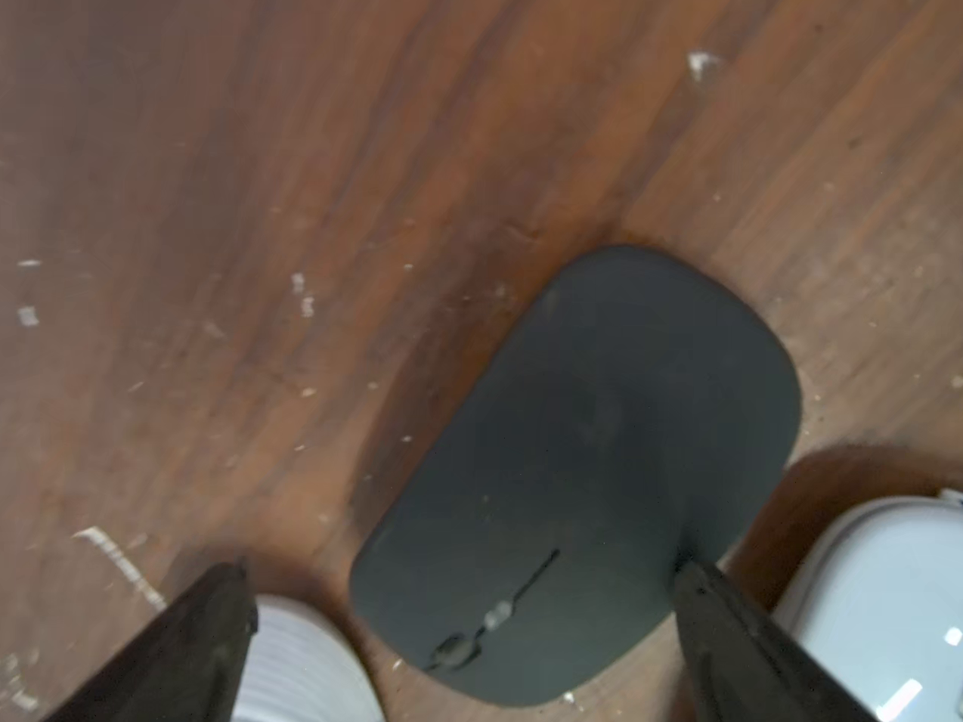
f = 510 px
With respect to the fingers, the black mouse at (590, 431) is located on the right.
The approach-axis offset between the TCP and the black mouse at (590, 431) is 2 cm.
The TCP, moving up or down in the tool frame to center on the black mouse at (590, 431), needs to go 2 cm up.
